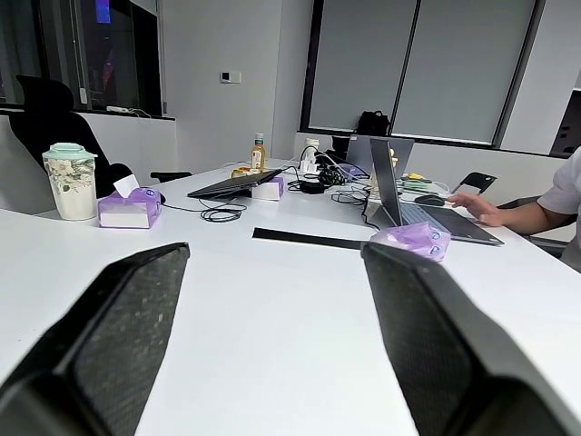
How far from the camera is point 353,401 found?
0.259 metres

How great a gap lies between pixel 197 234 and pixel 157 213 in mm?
131

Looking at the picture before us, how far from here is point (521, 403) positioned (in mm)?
46

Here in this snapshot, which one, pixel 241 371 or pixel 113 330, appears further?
pixel 241 371

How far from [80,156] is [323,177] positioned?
0.913 metres

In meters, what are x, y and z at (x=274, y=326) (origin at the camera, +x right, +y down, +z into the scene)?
(-0.010, 0.115, 0.344)

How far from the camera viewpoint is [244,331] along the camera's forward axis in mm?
332

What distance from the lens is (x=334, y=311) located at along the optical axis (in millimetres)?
386

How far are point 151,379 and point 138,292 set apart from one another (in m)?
0.025

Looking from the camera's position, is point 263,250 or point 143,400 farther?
point 263,250

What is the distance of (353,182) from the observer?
4.437 ft

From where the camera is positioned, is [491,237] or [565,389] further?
[491,237]

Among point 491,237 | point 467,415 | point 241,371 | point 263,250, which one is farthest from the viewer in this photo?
point 491,237

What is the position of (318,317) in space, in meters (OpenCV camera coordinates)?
(0.047, 0.112, 0.369)

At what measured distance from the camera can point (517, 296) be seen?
0.470 meters

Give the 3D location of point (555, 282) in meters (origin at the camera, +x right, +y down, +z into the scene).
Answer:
(0.529, 0.092, 0.532)

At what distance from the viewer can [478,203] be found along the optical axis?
0.863 m

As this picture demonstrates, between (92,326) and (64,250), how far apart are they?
534mm

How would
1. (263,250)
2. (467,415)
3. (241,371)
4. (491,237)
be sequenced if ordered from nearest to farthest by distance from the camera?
(467,415)
(241,371)
(263,250)
(491,237)

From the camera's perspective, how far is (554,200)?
0.828m

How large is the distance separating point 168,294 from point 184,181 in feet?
3.477

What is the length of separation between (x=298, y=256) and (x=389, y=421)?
322 mm

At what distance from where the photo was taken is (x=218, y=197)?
34.47 inches
